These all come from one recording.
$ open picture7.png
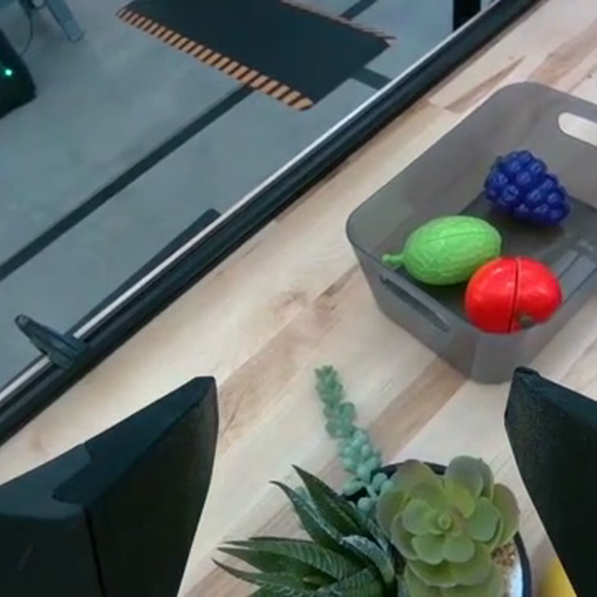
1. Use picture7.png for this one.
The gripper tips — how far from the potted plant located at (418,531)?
My estimate: 6.5 inches.
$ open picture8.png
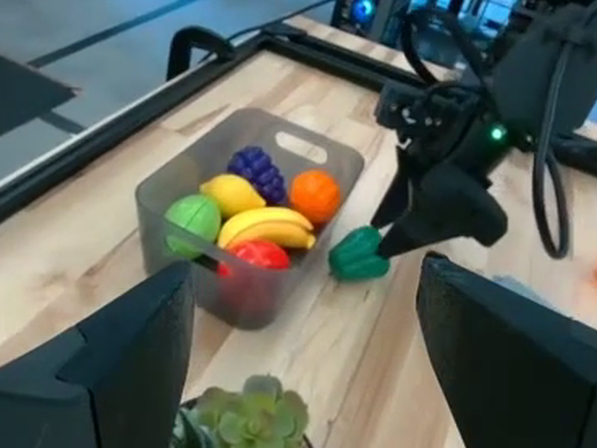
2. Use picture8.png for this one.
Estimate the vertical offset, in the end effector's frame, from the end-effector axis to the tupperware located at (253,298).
Shift 6.0 inches down to line up.
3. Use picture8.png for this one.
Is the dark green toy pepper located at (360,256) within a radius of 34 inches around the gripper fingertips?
yes
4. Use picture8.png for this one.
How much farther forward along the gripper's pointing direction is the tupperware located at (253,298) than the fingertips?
Approximately 9.5 inches.
